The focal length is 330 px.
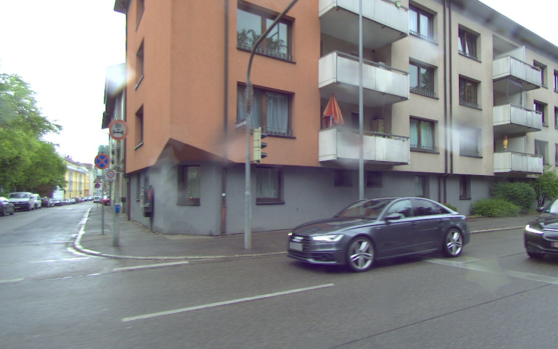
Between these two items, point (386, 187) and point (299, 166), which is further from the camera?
point (386, 187)

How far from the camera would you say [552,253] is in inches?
286

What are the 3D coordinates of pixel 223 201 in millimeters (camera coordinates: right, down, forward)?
(-1868, 900, 11438)

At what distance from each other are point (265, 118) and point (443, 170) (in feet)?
35.0

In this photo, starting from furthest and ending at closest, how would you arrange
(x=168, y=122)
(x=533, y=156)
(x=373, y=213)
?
1. (x=533, y=156)
2. (x=168, y=122)
3. (x=373, y=213)

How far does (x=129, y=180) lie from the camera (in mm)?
18614

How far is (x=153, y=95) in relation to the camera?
12.1 meters

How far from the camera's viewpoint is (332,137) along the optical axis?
12.3 metres

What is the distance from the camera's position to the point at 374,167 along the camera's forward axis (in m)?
15.2

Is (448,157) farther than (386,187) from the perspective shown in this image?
Yes

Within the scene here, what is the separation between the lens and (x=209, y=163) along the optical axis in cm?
1129

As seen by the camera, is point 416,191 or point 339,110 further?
point 416,191

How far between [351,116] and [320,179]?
5.59 meters

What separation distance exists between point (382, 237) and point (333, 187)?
7.21m

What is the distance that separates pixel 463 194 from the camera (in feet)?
63.2

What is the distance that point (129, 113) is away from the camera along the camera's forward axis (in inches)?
687

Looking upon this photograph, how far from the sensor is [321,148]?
12830 millimetres

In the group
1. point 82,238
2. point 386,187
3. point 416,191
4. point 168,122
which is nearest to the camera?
point 168,122

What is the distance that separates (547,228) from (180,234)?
9.95 metres

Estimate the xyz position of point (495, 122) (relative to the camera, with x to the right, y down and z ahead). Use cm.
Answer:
(1324, -308, 1988)

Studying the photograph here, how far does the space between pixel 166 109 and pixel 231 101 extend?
83.4 inches

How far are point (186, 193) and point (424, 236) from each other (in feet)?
27.1

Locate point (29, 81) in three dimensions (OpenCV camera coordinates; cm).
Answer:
(-2643, -945, 3679)
